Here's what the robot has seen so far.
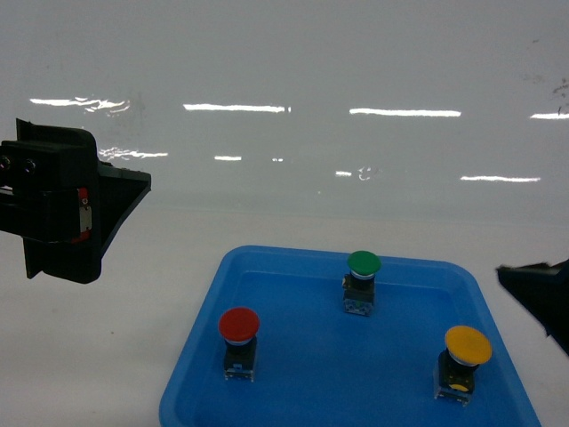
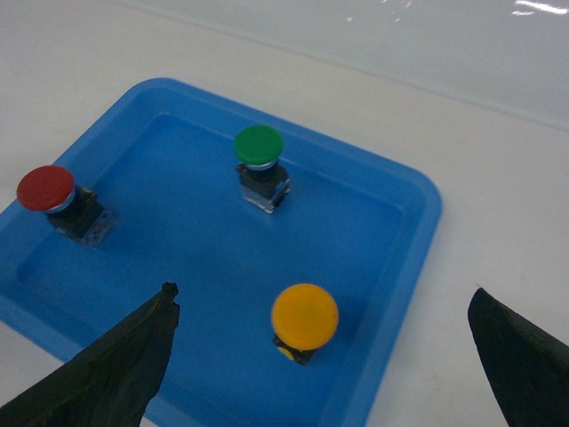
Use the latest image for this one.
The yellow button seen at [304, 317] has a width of 41 millimetres.
